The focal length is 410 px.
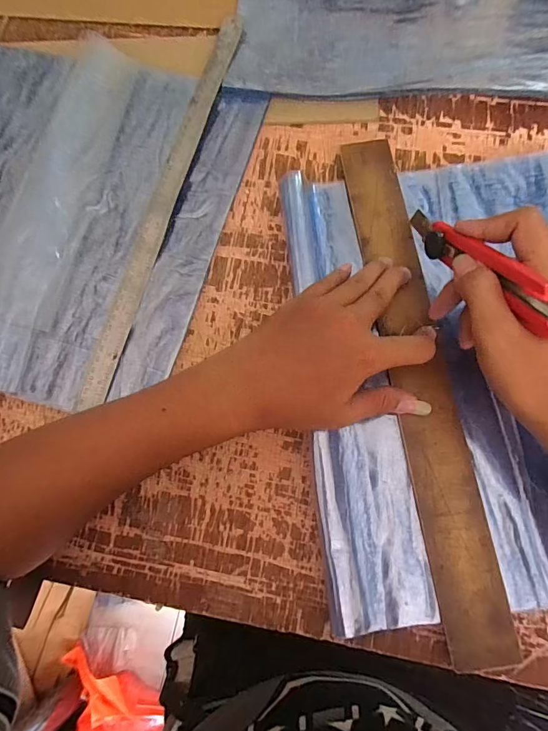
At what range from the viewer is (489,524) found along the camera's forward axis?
302mm

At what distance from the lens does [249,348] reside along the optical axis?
270mm

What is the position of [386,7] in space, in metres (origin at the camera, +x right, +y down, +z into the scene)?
(0.121, -0.384, 0.437)

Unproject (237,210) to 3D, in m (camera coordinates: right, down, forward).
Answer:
(-0.035, -0.150, 0.395)

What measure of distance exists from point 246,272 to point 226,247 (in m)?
0.033

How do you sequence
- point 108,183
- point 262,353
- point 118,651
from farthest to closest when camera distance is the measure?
1. point 118,651
2. point 108,183
3. point 262,353

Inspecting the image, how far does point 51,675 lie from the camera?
3.405ft

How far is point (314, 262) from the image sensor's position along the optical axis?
1.160ft

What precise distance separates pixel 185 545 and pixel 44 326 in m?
0.229

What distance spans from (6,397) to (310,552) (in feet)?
0.956

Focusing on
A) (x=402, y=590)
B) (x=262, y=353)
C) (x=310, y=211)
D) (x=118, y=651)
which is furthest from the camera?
(x=118, y=651)

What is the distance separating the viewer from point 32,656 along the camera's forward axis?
1012 millimetres

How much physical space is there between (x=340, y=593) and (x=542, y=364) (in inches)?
8.05

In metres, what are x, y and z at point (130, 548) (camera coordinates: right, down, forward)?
(-0.115, 0.147, 0.328)

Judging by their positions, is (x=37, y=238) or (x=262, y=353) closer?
(x=262, y=353)

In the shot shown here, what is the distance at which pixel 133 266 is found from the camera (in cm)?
37.4

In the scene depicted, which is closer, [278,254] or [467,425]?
[467,425]

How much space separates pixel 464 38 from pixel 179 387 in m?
0.459

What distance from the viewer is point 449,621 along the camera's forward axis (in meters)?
0.286

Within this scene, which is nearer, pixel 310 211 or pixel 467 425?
pixel 467 425

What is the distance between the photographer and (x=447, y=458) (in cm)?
31.2

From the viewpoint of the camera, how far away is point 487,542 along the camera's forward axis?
29.7cm

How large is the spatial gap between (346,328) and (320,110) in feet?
0.919
